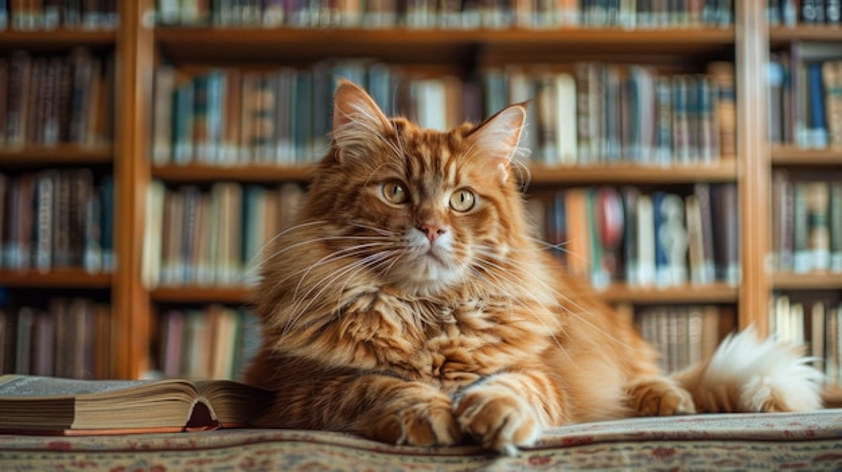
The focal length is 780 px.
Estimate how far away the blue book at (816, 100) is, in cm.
241.2
